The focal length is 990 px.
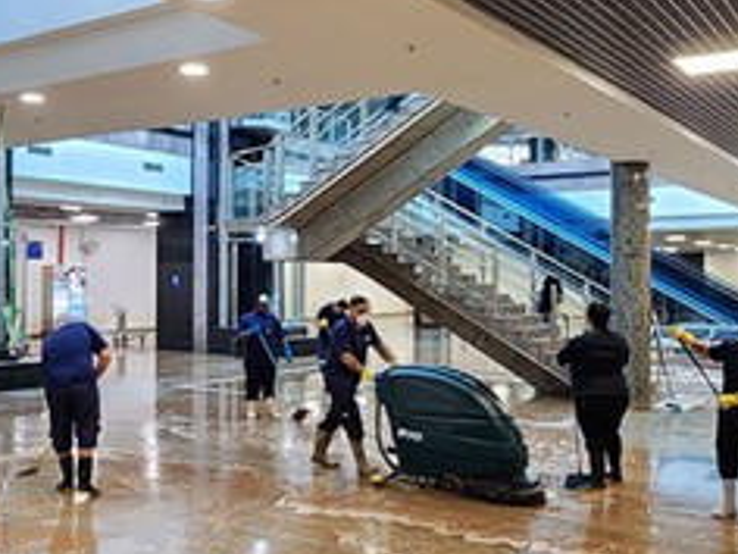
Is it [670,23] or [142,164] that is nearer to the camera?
[670,23]

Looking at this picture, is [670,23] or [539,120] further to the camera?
[539,120]

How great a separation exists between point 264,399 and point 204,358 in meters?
8.72

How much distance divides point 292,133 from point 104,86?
6.49 meters

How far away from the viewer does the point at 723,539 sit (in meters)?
6.97

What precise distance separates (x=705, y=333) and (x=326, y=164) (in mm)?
9697

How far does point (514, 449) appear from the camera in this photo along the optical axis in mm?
7861

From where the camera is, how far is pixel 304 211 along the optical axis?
14.3 metres

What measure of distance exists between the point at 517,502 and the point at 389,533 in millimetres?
1456

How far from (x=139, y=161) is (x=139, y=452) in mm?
14353

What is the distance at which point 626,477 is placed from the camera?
30.0ft

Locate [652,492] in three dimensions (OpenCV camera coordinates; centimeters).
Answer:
(227, 179, 848)

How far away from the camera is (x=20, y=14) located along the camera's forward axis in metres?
8.86

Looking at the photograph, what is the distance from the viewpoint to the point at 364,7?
677 centimetres

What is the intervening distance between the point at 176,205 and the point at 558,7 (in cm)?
1833

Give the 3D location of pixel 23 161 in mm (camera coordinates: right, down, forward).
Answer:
(-7402, -2473, 20457)

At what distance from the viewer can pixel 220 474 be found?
888 cm

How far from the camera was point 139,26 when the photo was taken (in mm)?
8639

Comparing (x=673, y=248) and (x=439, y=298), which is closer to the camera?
(x=439, y=298)

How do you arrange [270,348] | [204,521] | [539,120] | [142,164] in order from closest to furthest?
[204,521], [539,120], [270,348], [142,164]

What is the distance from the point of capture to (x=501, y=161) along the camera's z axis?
3090 centimetres

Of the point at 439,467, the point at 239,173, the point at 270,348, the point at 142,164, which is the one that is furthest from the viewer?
the point at 142,164

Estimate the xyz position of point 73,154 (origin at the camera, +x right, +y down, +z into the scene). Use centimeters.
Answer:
(-662, -271, 2151)
